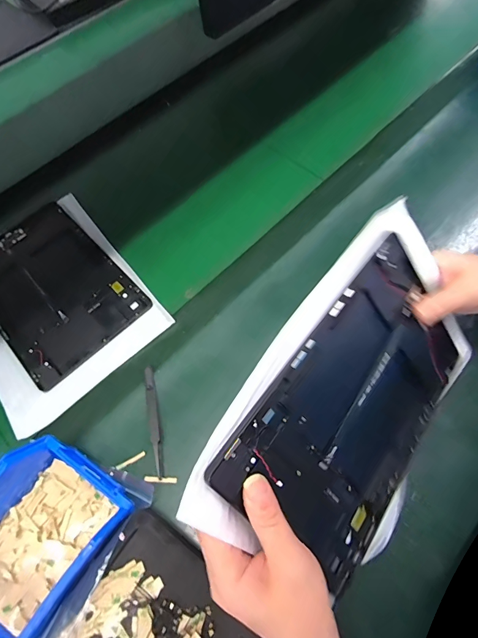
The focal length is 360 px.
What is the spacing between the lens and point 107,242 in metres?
0.481

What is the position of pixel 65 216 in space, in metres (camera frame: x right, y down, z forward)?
(-0.247, -0.147, 0.512)

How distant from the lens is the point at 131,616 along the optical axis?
11.66 inches

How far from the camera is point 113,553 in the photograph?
306 mm

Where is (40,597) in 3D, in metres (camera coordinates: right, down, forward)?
(-0.170, 0.238, 0.307)

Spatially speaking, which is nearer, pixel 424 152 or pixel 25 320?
pixel 25 320

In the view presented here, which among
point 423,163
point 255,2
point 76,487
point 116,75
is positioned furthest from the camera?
point 116,75

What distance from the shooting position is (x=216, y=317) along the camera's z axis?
1.351 ft

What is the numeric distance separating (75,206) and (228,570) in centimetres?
49.1

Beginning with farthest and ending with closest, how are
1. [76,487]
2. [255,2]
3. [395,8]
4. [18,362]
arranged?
[395,8] > [255,2] > [18,362] > [76,487]

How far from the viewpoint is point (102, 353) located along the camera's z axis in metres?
0.417

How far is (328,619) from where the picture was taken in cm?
21.2

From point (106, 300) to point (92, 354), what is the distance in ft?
0.229

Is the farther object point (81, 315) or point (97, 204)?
point (97, 204)

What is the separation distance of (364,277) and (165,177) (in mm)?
618

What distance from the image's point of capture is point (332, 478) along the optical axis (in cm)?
26.0

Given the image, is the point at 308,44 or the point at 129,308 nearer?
the point at 129,308

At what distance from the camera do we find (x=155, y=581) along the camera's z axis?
1.019 feet

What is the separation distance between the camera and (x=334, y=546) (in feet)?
0.856

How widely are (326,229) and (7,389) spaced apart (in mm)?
424

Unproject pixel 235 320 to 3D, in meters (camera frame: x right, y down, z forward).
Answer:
(-0.004, 0.002, 0.409)

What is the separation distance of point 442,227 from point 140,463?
450 millimetres

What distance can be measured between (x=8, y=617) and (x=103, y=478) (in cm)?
13.1
